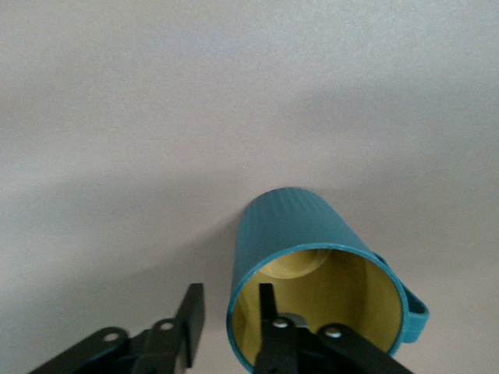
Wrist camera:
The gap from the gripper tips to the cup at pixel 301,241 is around 58 mm.
